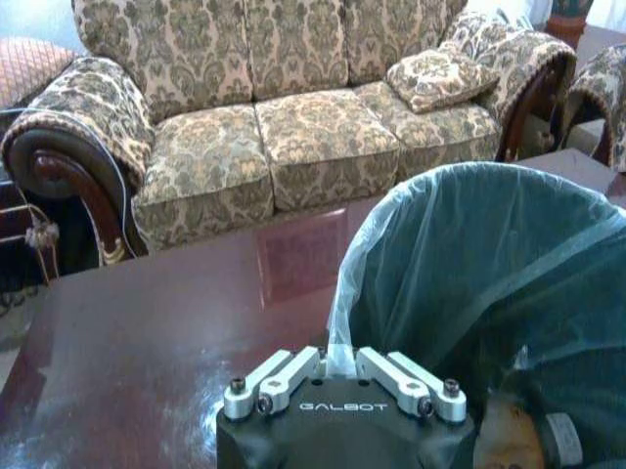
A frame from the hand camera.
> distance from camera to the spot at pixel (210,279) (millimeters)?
784 millimeters.
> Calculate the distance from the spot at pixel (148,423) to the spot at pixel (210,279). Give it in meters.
0.283 meters.
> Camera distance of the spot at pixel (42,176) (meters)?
1.075 meters.
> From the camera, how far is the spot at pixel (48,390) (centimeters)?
61.1 centimeters.
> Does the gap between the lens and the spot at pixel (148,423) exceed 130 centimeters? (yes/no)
No.
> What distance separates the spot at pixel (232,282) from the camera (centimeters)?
77.4 centimeters.
